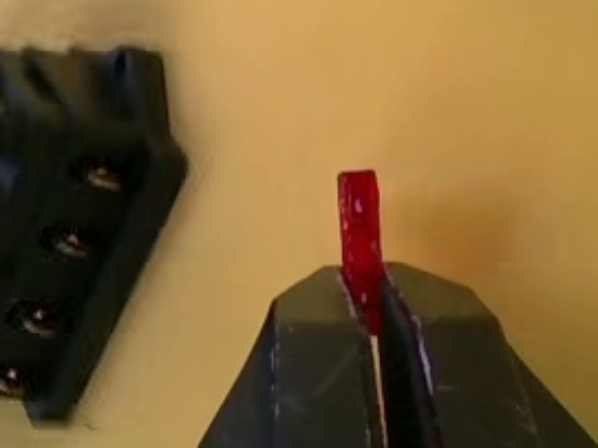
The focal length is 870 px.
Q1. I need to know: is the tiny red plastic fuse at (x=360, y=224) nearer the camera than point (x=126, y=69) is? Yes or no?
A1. yes

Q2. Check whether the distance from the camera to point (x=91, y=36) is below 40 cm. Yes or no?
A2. yes

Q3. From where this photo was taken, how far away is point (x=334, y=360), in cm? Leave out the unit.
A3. 7.3

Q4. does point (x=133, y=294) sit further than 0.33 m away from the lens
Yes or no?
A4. no

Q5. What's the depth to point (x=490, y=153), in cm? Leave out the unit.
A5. 10.4

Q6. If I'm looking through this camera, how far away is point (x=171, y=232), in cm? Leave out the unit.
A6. 16.2

